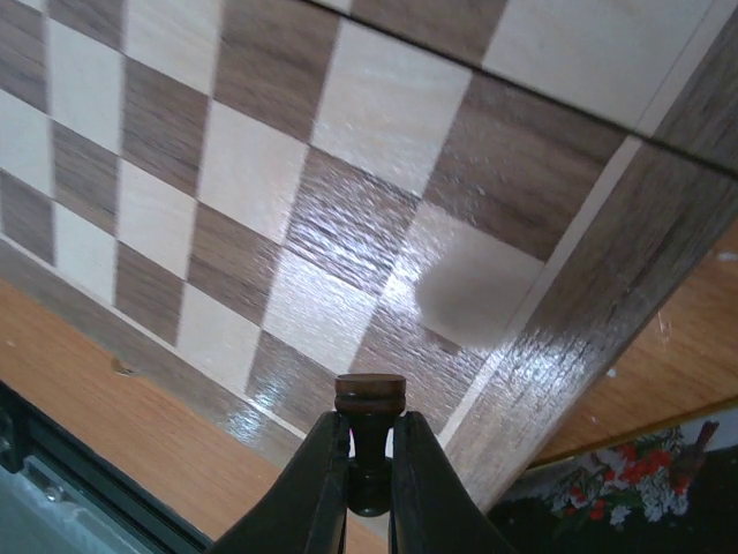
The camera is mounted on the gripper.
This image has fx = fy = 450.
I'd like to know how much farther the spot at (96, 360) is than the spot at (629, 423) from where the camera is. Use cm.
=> About 10.5 centimetres
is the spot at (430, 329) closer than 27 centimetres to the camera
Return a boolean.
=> True
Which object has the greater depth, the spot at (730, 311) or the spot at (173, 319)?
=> The spot at (173, 319)
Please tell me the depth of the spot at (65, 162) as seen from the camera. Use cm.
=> About 15.0 centimetres
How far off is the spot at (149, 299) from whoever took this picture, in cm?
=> About 15.8 centimetres
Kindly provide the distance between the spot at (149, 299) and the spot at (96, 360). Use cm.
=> About 10.4 centimetres
